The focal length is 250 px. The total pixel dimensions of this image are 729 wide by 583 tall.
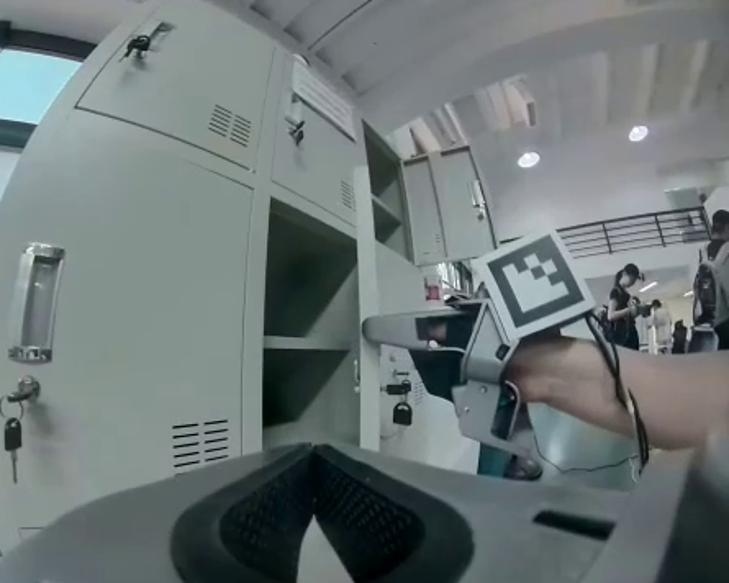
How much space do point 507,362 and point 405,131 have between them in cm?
327.3

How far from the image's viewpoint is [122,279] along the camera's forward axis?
173 millimetres

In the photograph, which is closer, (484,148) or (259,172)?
(259,172)

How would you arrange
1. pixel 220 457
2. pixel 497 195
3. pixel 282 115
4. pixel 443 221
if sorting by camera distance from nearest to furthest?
1. pixel 220 457
2. pixel 282 115
3. pixel 443 221
4. pixel 497 195

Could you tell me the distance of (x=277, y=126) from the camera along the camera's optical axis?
1.315 feet

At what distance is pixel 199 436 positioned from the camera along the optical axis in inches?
7.95

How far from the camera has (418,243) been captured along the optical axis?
83.0 centimetres

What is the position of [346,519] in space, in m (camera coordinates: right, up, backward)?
(-0.003, -0.087, -0.071)

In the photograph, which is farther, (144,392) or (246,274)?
(246,274)

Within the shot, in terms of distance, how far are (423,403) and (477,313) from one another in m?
0.581

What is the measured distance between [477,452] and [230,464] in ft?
4.138

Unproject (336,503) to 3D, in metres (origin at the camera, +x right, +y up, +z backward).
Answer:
(-0.007, -0.084, -0.077)

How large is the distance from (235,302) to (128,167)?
0.207 m

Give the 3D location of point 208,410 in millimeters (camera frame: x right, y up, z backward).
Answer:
(-171, -132, -220)

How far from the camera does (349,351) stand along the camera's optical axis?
0.544 metres

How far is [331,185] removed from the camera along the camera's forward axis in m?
0.497

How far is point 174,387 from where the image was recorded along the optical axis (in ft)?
0.640

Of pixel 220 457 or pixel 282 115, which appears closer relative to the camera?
pixel 220 457

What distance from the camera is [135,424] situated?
15.2 cm

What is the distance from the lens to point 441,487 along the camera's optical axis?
0.065m

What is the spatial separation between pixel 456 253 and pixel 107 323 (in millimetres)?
819

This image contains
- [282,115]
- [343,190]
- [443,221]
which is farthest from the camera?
[443,221]

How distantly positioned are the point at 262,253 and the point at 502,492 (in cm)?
34.5
